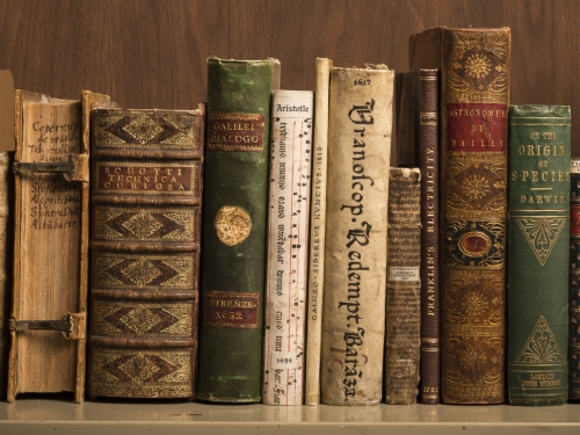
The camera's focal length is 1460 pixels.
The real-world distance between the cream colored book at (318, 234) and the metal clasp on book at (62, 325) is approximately 7 in.
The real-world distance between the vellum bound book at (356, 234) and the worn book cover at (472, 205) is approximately 3 in.
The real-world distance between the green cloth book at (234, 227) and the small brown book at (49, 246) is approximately 5 in.
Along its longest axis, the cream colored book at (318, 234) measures 9 in.
